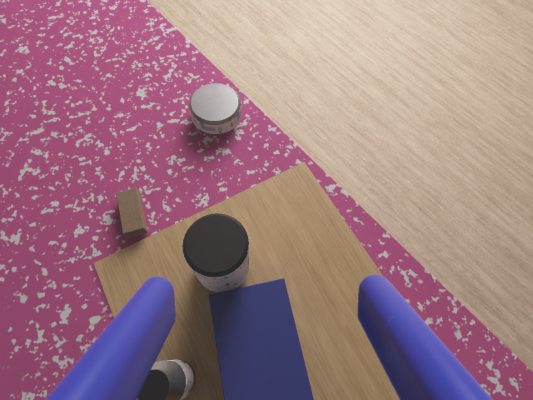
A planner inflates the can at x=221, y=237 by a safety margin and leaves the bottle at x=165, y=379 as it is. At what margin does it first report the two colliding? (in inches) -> 4
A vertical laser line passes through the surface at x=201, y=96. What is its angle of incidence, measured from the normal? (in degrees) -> 0
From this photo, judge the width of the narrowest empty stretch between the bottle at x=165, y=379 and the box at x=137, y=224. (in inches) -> 7
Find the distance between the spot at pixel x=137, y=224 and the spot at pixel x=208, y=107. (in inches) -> 9
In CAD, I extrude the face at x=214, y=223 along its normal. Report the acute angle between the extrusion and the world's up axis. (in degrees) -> 0
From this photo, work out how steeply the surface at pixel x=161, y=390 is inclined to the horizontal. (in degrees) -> 0
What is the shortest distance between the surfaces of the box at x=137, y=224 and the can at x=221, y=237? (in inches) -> 3
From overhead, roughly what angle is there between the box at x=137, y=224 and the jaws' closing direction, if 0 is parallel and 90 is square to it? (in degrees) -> 72
